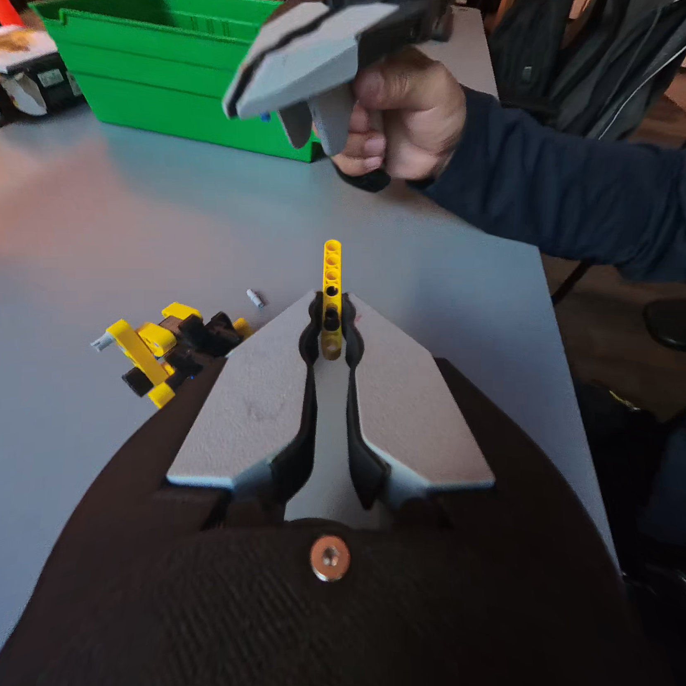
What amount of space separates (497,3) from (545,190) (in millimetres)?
3803

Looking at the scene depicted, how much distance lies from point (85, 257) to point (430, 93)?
27.2 cm

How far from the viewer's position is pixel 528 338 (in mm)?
242

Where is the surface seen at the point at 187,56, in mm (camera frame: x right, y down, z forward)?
(-147, -271, 293)

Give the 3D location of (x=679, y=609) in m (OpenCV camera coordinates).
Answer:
(0.216, 0.170, 0.232)

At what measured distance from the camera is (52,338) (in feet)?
0.654

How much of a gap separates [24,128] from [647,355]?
1.760m

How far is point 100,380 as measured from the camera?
0.187 metres

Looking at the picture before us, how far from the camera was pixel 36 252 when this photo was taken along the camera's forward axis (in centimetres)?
24.0

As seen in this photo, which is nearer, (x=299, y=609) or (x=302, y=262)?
(x=299, y=609)

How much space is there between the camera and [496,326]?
24.6 centimetres

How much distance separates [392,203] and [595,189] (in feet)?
0.568

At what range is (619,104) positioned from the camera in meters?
0.783

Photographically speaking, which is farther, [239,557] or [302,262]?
[302,262]

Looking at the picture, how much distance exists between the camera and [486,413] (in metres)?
0.080

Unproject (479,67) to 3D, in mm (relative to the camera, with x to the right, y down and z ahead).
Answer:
(288, -590, 685)

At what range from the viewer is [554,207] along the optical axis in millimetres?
291

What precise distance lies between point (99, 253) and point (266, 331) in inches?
8.90

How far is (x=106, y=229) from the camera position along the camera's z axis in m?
0.263

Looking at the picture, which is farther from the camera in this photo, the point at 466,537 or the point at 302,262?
the point at 302,262

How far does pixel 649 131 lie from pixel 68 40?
13.167ft
